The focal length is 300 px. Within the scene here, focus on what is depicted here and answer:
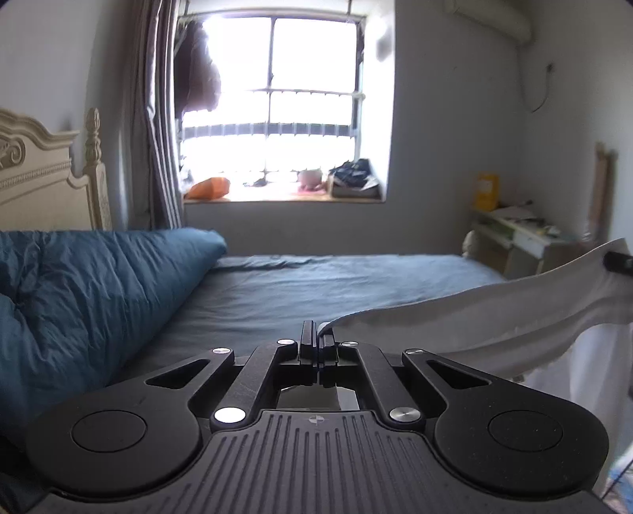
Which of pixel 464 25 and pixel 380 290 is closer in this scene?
pixel 380 290

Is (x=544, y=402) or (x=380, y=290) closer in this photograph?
(x=544, y=402)

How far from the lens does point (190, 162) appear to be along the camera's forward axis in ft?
6.586

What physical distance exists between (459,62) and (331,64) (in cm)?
96.8

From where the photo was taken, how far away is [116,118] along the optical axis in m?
1.211

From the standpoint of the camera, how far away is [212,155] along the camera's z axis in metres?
2.048

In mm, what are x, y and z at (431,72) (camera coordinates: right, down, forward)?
(674, -1209, 1517)

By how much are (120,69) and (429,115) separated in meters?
1.904

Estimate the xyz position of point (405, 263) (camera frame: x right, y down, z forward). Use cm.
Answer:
(33.8, 0.4, 123.2)

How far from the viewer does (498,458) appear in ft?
0.141

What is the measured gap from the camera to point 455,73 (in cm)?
151.7

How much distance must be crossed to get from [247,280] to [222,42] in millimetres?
1943

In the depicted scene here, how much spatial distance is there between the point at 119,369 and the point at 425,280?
1.038 m

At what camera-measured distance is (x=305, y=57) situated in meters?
1.902

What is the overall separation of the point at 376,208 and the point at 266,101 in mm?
1187

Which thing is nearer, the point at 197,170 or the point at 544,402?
the point at 544,402

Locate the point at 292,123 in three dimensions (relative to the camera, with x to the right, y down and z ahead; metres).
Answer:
(-0.252, -1.078, 2.106)

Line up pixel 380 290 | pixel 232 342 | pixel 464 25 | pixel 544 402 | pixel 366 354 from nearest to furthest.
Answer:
pixel 544 402, pixel 366 354, pixel 232 342, pixel 380 290, pixel 464 25

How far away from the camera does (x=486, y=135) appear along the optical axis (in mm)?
1682

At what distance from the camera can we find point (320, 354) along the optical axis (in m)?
0.108

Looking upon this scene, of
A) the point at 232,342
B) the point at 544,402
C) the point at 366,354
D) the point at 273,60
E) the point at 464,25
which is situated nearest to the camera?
the point at 544,402

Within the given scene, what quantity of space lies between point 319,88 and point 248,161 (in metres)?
0.793

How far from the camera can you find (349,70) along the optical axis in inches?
76.81
